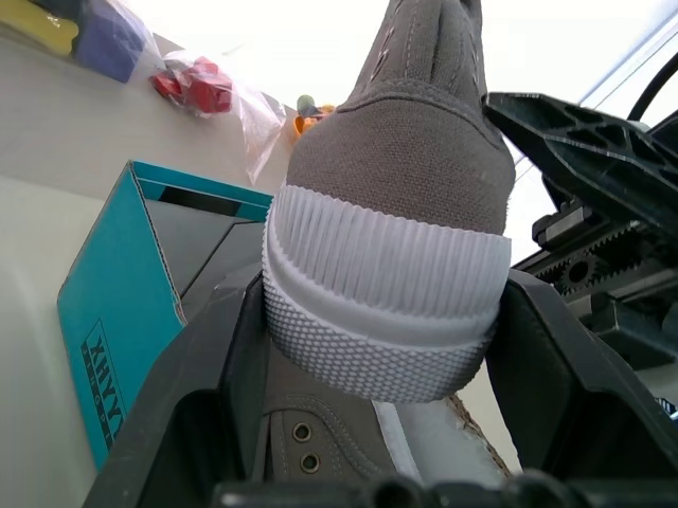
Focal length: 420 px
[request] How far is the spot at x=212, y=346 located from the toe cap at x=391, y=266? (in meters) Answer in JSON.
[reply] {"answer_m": 0.032}
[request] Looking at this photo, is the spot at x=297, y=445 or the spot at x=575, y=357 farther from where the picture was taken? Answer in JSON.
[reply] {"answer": "spot at x=297, y=445"}
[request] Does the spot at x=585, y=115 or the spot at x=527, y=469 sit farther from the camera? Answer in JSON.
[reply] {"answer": "spot at x=585, y=115"}
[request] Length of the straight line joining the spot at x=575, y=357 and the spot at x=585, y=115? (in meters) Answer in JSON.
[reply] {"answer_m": 0.074}
